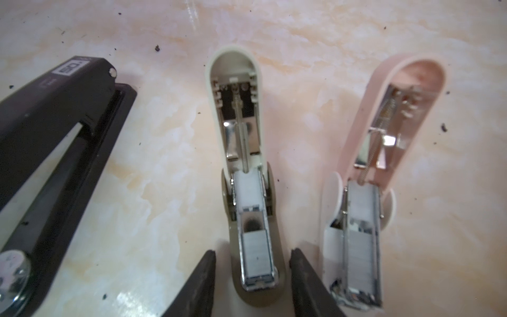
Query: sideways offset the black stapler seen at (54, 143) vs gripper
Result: Left 11.2 cm
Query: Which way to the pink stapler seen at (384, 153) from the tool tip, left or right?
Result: Right
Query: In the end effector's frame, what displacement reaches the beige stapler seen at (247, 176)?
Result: Left 0.1 cm, up 3.7 cm and forward 2.0 cm
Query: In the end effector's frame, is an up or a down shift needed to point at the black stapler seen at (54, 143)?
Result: Up
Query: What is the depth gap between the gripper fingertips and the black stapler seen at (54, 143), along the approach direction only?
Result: Roughly 3.4 cm
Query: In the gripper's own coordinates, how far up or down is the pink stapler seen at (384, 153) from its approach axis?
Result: Up 5.3 cm
